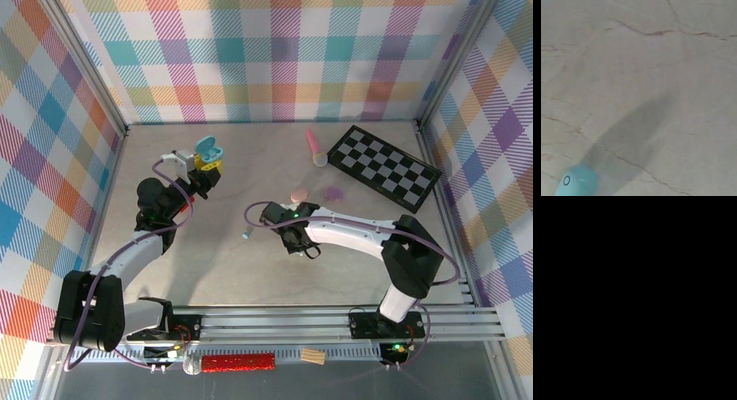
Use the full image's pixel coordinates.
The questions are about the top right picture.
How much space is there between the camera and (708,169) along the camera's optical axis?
16.3 cm

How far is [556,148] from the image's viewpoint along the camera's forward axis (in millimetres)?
142

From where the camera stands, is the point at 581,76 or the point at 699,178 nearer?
the point at 581,76

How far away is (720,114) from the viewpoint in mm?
161

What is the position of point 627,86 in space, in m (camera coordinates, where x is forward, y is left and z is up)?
(0.147, 0.005, 0.005)

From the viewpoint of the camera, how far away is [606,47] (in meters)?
0.142

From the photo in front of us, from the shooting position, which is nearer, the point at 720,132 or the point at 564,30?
the point at 564,30

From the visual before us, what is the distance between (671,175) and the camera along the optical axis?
15.9 cm

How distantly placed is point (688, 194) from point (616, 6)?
3.84 inches

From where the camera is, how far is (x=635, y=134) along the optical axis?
5.94 inches

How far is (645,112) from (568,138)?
0.121 feet

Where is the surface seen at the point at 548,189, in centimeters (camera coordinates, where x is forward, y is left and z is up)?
(14.4, 4.1, -4.1)

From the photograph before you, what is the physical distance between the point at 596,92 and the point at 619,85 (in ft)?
0.036

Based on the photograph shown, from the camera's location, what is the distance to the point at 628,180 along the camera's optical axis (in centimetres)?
15.3

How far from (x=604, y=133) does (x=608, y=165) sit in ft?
0.050

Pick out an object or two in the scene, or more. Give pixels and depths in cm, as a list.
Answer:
- blue earbud [576, 191]: 13.2 cm

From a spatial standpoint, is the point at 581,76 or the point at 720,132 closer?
the point at 581,76

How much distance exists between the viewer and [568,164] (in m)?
0.145
